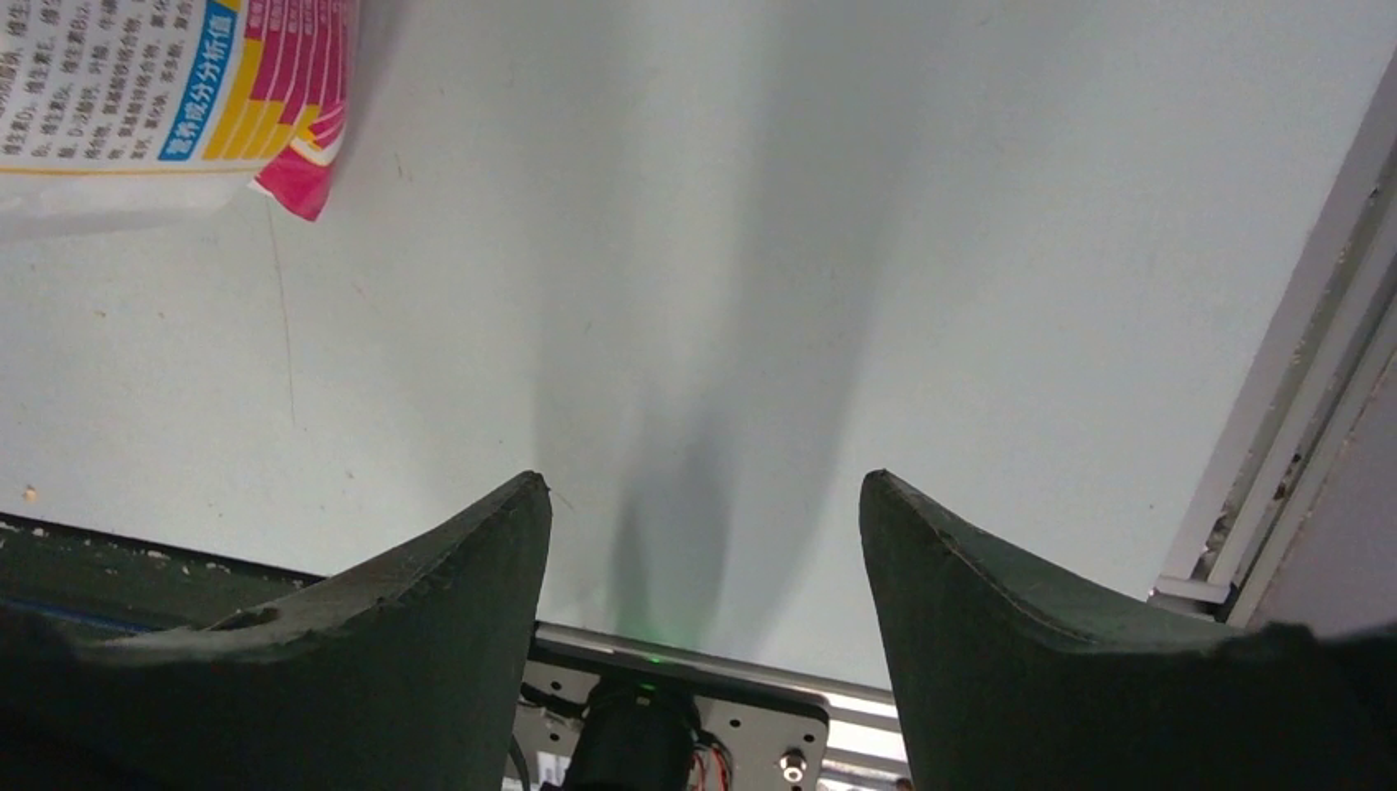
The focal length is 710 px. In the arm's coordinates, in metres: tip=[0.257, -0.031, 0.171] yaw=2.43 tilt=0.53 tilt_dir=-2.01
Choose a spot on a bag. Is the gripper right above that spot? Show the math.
Bag: pixel (172, 98)
Going straight down, the gripper lands at: (767, 296)
Gap right in the picture ≈ -0.150 m
Gap up in the picture ≈ 0.079 m
Picture right, in the arm's axes = (cos(yaw), sin(yaw)) = (cos(2.43), sin(2.43)) = (-0.757, 0.653)
Picture up, in the arm's axes = (-sin(yaw), cos(yaw)) = (-0.653, -0.757)
Move = gap right * picture right + gap up * picture up = -0.150 * (-0.757, 0.653) + 0.079 * (-0.653, -0.757) = (0.062, -0.158) m
New position = tip + move = (0.257, -0.031) + (0.062, -0.158) = (0.319, -0.189) m
Length of the move = sqrt(0.062^2 + (-0.158)^2) = 0.170 m
Lined up (within 0.02 m)? 0.170 >= 0.02, so no
